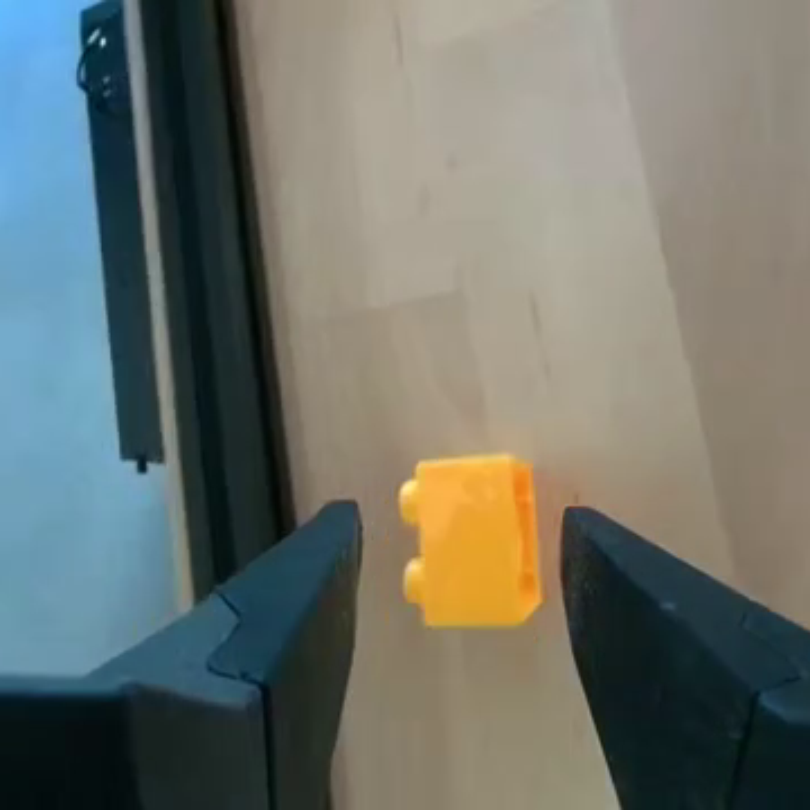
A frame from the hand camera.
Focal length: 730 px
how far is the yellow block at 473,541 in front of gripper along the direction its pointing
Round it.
Approximately 3 centimeters.
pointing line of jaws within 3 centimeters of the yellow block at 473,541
Yes.
